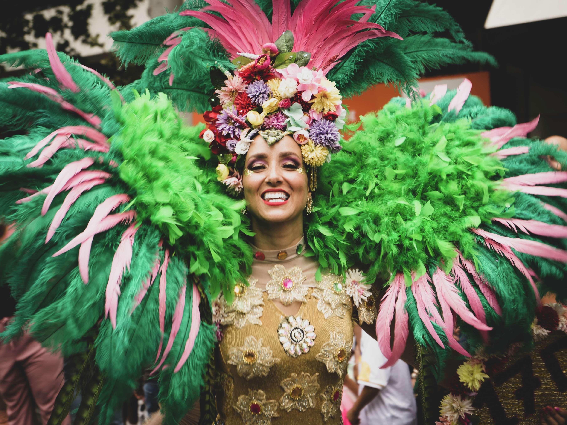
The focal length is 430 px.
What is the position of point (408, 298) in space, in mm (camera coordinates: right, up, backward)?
(494, -341, -1704)

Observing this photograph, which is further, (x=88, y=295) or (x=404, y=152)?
(x=404, y=152)

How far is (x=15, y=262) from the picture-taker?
1349mm

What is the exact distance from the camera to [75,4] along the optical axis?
4820 mm

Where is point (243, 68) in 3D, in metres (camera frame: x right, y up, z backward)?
(-0.16, 0.58, -1.76)

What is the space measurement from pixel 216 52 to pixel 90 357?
4.22ft

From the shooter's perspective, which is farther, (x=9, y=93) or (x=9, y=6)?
(x=9, y=6)

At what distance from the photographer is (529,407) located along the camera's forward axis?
5.74 ft

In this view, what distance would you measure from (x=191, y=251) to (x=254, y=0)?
111cm

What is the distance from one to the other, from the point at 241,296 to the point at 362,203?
2.11 feet

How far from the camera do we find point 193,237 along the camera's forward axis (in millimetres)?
1564

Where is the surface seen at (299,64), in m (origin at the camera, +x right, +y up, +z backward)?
(0.07, 0.62, -1.82)

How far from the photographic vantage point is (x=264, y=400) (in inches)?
66.1

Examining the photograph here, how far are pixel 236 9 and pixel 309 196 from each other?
0.84 m

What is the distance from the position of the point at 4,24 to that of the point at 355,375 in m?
5.19

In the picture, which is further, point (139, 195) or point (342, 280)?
point (342, 280)

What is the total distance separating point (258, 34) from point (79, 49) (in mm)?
3815

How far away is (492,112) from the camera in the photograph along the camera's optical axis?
6.35 ft

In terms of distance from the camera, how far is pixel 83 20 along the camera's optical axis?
4.80 metres

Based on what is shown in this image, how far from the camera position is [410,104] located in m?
2.02

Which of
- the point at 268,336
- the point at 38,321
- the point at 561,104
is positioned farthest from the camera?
the point at 561,104

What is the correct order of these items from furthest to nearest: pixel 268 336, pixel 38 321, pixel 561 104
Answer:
pixel 561 104 → pixel 268 336 → pixel 38 321

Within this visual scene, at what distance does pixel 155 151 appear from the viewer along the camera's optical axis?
1557mm
